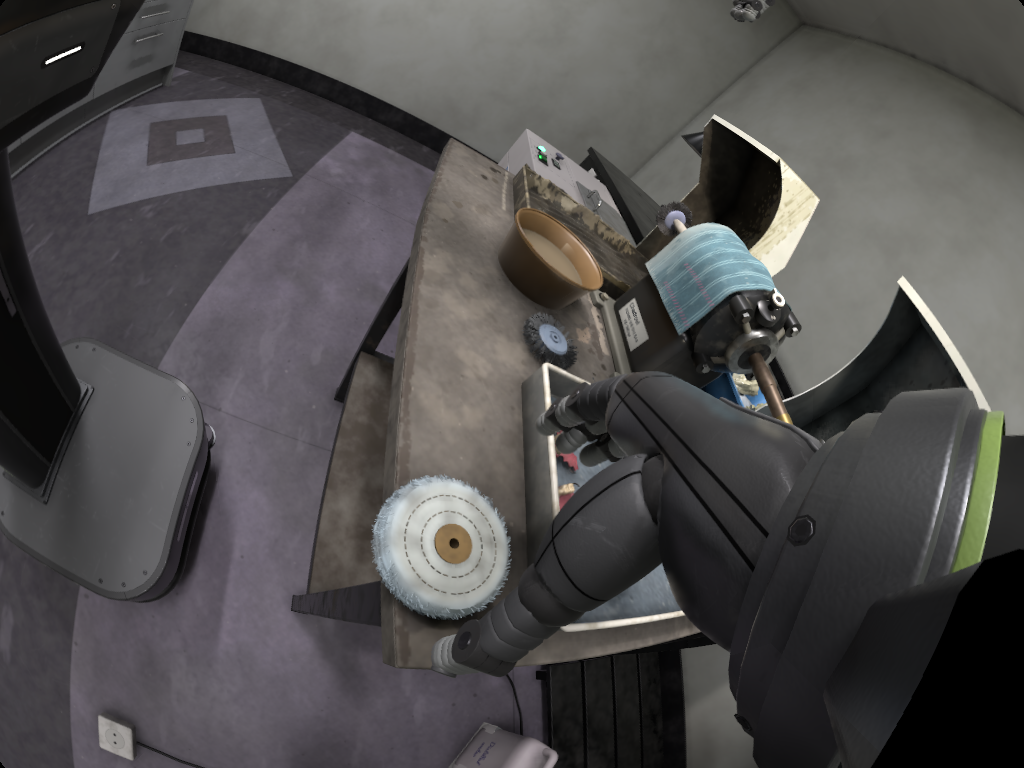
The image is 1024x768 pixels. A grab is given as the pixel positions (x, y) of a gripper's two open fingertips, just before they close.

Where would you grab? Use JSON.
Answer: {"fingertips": [[411, 473], [468, 621]]}

